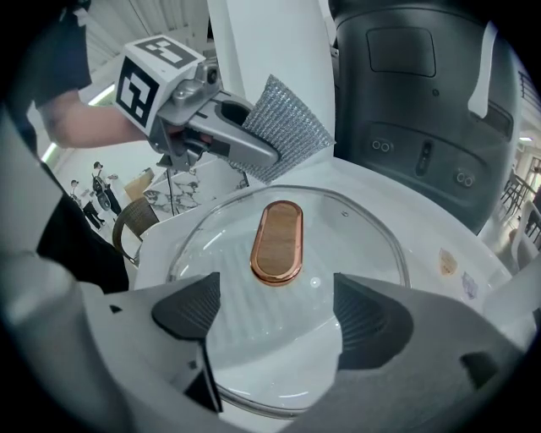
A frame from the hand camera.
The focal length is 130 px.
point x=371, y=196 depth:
21 centimeters
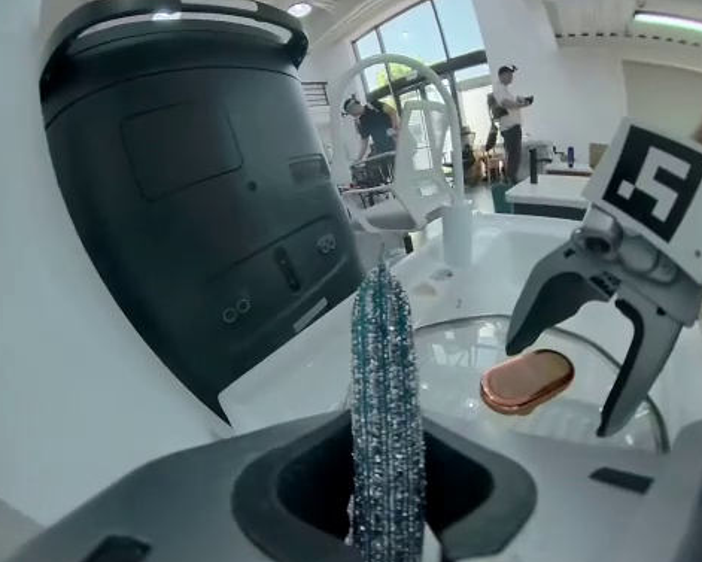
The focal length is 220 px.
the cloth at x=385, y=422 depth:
6 centimeters
